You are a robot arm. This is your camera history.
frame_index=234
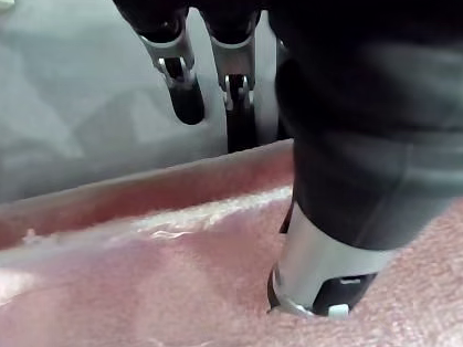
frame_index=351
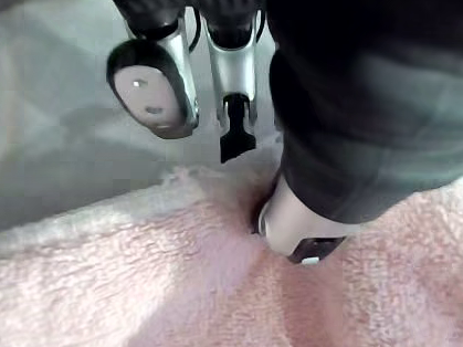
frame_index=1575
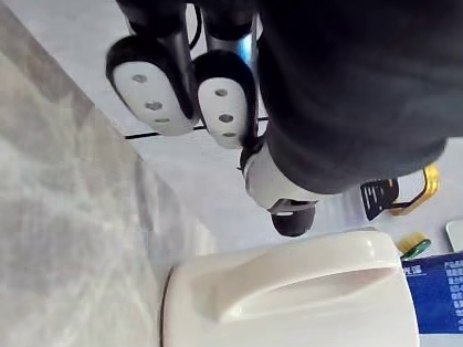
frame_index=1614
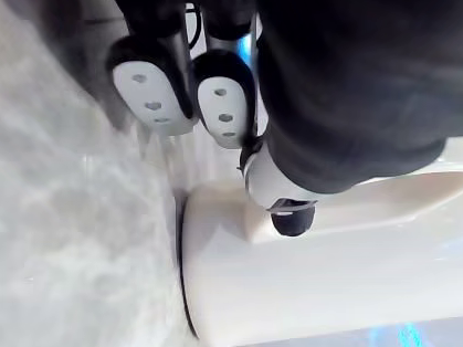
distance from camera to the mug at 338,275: 0.145 m
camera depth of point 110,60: 0.100 m
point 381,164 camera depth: 0.078 m
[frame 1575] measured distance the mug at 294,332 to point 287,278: 0.028 m
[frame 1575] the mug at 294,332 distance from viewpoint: 0.151 m
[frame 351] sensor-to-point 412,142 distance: 0.059 m
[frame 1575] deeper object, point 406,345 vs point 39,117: point 406,345
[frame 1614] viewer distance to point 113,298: 0.105 m
